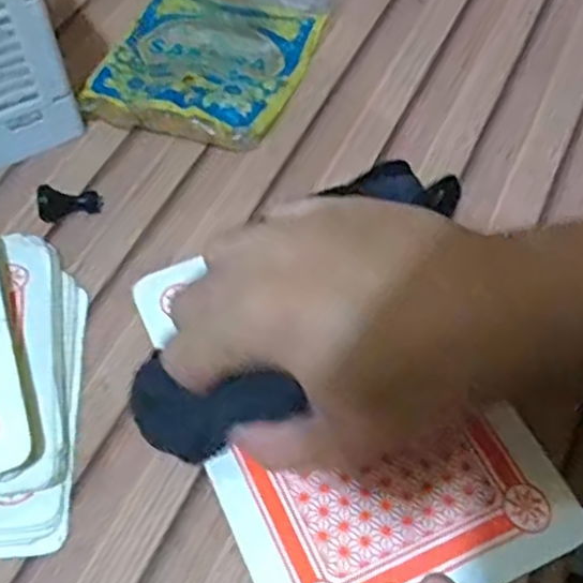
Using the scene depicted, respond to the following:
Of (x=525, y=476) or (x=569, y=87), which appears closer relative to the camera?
(x=525, y=476)

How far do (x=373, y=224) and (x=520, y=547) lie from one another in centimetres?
13.1

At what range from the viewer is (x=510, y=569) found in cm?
28.1

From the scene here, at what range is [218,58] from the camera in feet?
1.445

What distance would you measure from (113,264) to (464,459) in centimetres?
18.3

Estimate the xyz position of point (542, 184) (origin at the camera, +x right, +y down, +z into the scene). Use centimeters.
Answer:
(12.4, -5.3, 38.7)

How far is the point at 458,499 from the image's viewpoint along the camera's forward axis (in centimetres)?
29.5

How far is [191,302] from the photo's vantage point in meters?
0.286

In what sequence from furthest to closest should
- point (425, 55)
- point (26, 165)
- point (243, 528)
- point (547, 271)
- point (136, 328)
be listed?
1. point (425, 55)
2. point (26, 165)
3. point (136, 328)
4. point (243, 528)
5. point (547, 271)

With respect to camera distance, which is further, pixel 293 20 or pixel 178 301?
pixel 293 20

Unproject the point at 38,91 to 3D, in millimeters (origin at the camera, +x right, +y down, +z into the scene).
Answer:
(-124, -98, 381)

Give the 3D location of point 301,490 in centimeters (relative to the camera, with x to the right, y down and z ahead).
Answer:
(0.4, 7.7, 29.9)

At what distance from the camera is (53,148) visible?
1.340ft

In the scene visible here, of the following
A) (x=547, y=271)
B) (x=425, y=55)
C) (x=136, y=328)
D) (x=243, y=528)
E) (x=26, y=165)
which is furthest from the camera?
(x=425, y=55)

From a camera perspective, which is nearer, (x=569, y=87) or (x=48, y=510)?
(x=48, y=510)

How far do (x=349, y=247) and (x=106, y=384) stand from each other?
129mm

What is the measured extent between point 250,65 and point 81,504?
0.846 ft

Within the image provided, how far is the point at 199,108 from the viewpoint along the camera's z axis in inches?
15.69

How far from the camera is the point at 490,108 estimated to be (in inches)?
16.69

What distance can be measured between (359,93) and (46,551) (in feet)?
0.923

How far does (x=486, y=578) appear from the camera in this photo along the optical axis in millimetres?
279

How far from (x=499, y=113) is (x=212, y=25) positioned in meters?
0.174

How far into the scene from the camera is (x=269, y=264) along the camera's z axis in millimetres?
265
